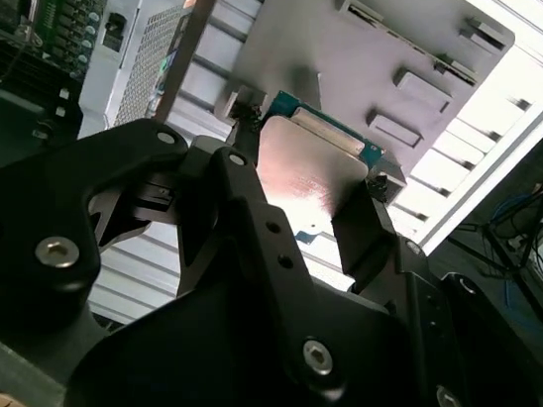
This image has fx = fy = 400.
* **larger camera distance the spot at (266, 37) or the spot at (119, 260):** the spot at (119, 260)
* **viewer distance to the spot at (461, 373):** 7.5 cm
* **the spot at (431, 141)/the spot at (201, 402) closer to camera:** the spot at (201, 402)
* **the spot at (109, 110) distance to camera:** 24.1 cm
* **distance from the spot at (119, 260) to the spot at (461, 373):** 52.0 cm
* **distance from camera to the spot at (175, 59):** 36.7 cm
